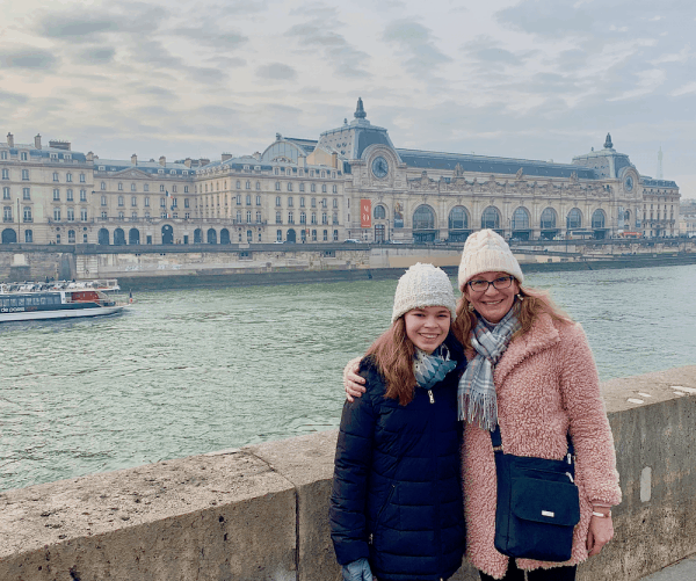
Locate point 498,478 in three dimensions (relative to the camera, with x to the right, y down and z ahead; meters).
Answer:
(0.41, 0.51, 1.87)

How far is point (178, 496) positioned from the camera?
1.87 m

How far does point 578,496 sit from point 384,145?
210 ft

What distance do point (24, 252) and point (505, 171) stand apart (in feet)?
177

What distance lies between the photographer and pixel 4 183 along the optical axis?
48.7 meters

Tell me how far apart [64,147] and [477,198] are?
125 ft

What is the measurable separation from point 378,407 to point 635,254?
204 ft

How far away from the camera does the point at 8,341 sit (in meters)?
20.5

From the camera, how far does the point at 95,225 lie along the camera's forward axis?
52.0 meters

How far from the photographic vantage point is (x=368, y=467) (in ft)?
6.07

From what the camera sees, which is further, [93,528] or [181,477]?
[181,477]

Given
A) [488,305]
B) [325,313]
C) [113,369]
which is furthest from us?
[325,313]

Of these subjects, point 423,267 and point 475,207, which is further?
point 475,207

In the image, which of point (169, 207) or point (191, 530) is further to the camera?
point (169, 207)

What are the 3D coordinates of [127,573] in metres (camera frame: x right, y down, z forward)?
(-0.55, 0.70, 1.71)

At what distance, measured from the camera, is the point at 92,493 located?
1.88 meters

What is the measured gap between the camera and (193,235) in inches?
2160

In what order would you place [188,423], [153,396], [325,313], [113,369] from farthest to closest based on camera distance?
[325,313] → [113,369] → [153,396] → [188,423]

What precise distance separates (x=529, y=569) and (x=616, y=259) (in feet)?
181

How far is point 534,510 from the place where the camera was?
179 cm

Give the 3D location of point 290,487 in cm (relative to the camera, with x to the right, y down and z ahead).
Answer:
(-16, 56, 197)

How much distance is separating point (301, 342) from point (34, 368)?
6.53 metres

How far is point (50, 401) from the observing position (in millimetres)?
12914
